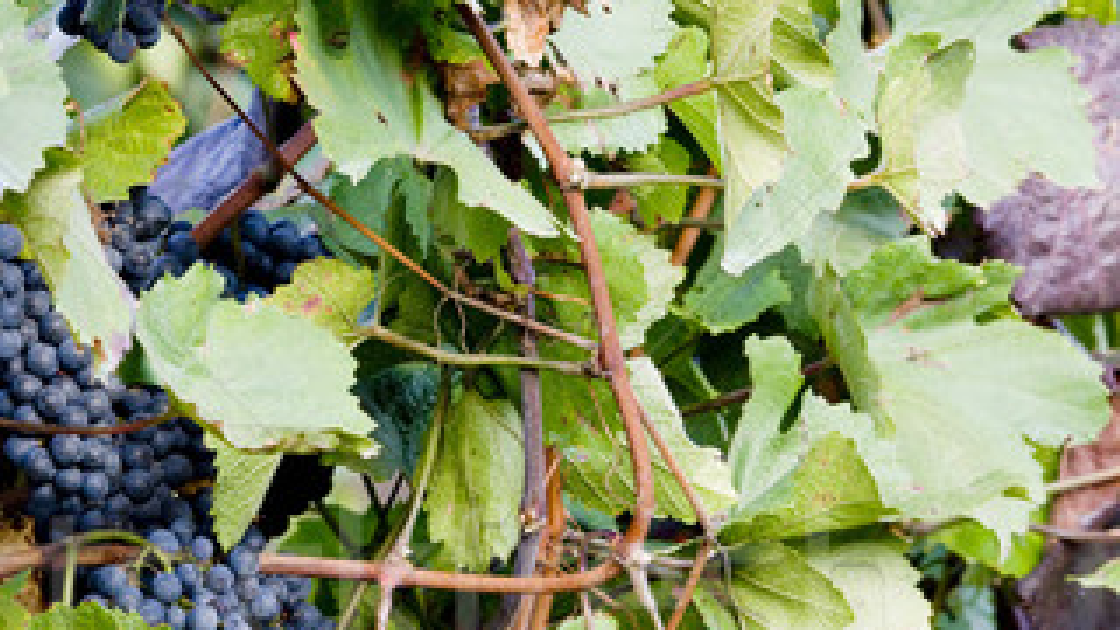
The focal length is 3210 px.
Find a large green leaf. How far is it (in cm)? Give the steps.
Location: (957, 383)
Opposite edges: (862, 264), (1041, 498)
Span in the image = √((1041 - 862)² + (498 - 264)²) = 295 px
True span ≈ 11.5 cm
Depth = focal length · true span / span in the image = 3210 · 11.5 / 295 = 125.1 cm
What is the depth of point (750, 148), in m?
1.13
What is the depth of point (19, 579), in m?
1.12
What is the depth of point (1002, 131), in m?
1.32
